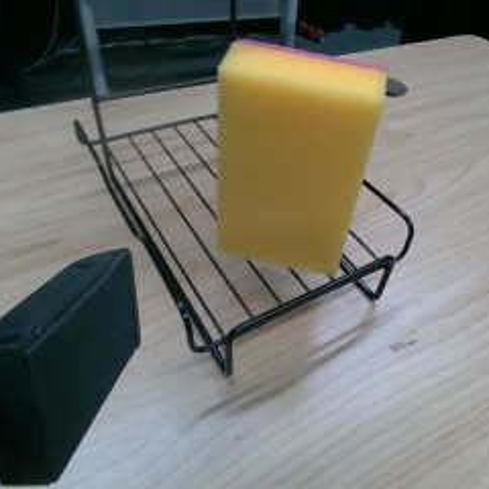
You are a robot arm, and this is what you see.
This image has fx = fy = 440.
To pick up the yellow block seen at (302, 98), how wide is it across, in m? About 0.066 meters.
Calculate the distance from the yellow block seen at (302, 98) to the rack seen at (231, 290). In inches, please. Around 5.5 inches, point to point.
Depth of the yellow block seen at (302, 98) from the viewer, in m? 0.181 meters or so.
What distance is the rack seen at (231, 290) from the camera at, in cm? The rack seen at (231, 290) sits about 28.1 centimeters away.
